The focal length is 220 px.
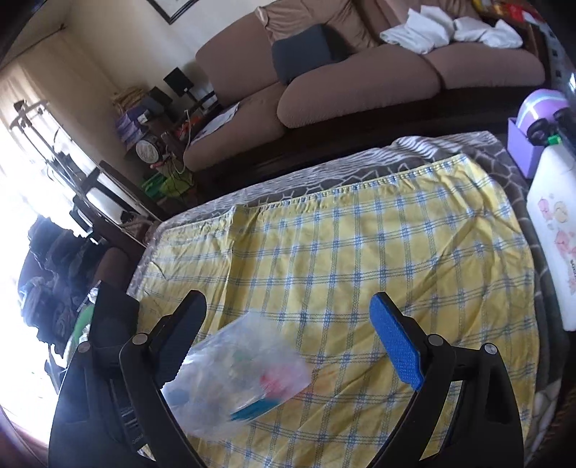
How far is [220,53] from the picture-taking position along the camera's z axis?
1.052m

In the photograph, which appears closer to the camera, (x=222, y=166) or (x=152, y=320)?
(x=152, y=320)

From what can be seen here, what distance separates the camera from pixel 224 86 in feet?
4.004

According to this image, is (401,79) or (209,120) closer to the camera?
(401,79)

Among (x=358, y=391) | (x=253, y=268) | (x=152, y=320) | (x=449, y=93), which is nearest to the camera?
(x=358, y=391)

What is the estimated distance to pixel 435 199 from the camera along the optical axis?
0.231 meters

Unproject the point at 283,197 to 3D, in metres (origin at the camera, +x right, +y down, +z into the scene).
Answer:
(-0.004, -0.060, 0.391)

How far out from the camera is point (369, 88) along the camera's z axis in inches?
24.15

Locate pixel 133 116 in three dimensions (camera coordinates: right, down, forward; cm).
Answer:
(-126.8, -95.9, 134.7)

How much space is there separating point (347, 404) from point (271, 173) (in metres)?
0.988

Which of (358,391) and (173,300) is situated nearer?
(358,391)

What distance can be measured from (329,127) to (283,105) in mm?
206

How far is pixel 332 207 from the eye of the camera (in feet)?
1.029

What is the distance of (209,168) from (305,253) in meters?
0.988

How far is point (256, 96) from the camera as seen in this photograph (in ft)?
3.402

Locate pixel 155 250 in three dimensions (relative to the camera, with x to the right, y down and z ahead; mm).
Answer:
(-376, 53, 562)

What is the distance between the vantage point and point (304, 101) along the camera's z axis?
0.738 metres

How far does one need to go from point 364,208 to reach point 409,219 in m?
0.066

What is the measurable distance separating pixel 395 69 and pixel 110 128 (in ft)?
7.010

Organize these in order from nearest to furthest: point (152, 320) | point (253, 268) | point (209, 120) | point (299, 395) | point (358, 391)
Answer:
1. point (358, 391)
2. point (299, 395)
3. point (253, 268)
4. point (152, 320)
5. point (209, 120)

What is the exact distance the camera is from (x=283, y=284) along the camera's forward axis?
283 mm

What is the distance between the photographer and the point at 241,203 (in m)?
0.452

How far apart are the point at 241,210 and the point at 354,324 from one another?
290mm
